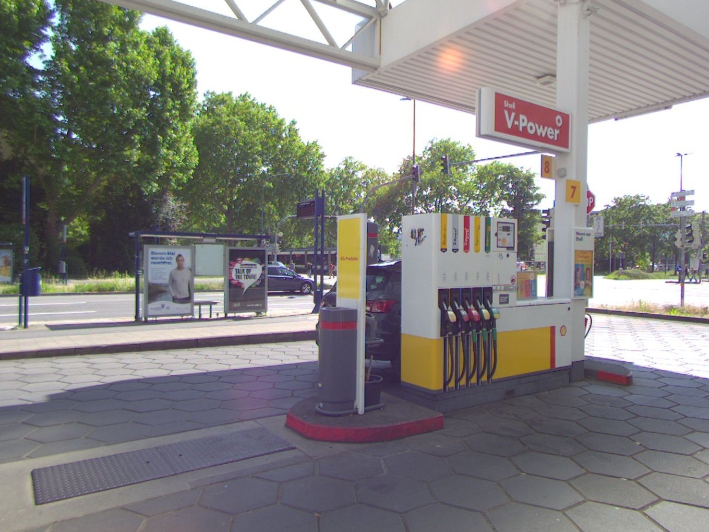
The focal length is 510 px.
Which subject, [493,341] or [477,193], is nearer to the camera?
[493,341]

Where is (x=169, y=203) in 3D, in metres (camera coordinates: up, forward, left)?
(4.92, 41.97, 15.27)

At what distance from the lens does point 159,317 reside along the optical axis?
13.9 meters

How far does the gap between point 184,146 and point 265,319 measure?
34.0 m

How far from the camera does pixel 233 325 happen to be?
40.0ft

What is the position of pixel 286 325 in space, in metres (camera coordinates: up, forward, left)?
(-1.32, 11.84, 1.59)

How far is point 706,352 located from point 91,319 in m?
13.5

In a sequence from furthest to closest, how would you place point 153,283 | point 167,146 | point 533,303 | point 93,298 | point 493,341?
1. point 167,146
2. point 93,298
3. point 153,283
4. point 533,303
5. point 493,341

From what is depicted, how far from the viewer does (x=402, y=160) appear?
74.4m

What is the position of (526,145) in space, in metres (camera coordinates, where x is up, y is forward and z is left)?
(1.44, 6.44, -2.13)

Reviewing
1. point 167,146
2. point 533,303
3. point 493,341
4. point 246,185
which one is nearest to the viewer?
point 493,341

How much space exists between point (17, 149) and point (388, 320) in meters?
38.8

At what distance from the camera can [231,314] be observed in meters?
14.9

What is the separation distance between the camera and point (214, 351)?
28.5ft

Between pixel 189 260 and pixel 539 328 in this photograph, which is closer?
pixel 539 328

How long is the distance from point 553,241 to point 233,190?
56.3 m

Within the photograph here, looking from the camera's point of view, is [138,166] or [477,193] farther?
[477,193]

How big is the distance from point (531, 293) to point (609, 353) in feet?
9.25

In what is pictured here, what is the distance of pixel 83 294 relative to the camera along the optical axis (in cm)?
2167

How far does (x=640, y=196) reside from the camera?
3137 inches

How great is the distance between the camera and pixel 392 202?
75.2 m

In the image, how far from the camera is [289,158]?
60.0m

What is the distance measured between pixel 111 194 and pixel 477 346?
4148cm
